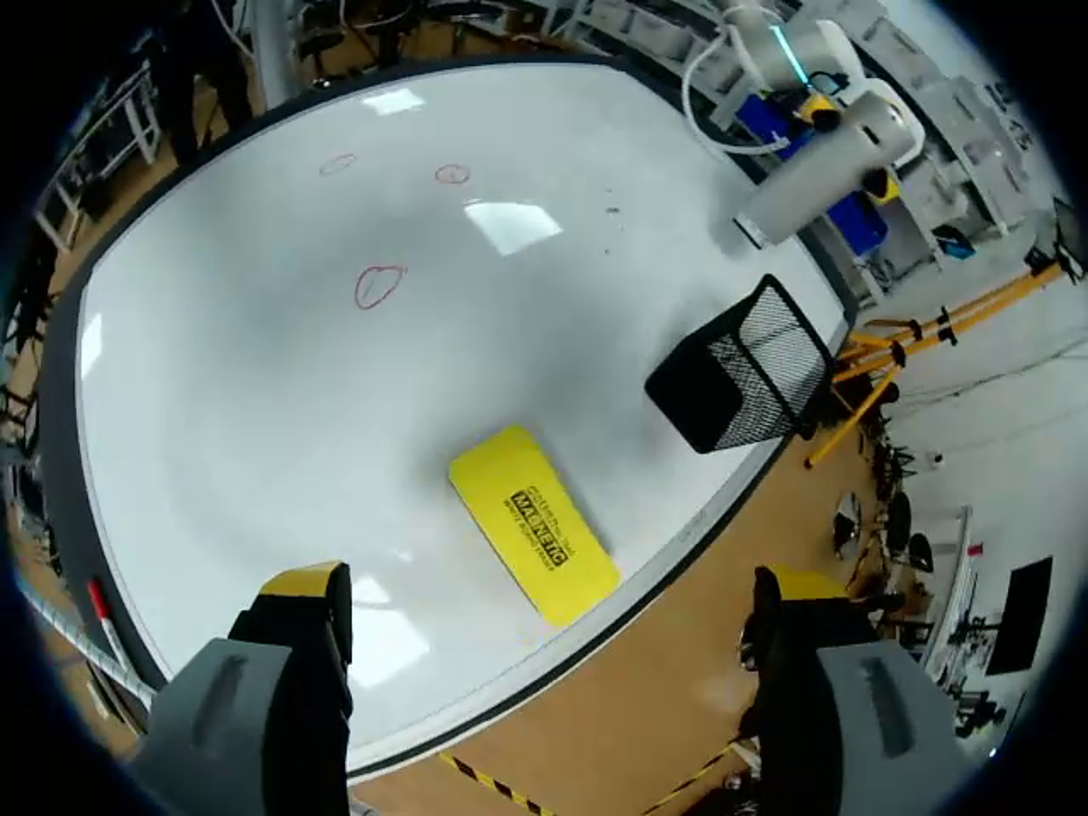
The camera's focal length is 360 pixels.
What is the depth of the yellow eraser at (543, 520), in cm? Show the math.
Actual size: about 4.8 cm
Opposite edges: (496, 551), (572, 502)
Apparent size = sqrt((572 - 496)^2 + (551 - 502)^2) = 90 px
Depth = focal length * actual size / apparent size = 360 * 4.8 / 90 = 19.2 cm
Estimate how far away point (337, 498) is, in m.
0.176
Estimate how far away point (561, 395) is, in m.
0.229
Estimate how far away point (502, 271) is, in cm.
23.8
